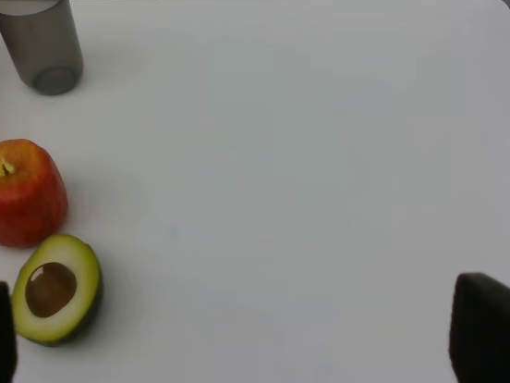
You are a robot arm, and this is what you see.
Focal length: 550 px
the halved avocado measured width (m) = 0.062
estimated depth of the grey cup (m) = 0.513
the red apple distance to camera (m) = 0.401
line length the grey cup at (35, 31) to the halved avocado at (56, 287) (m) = 0.255
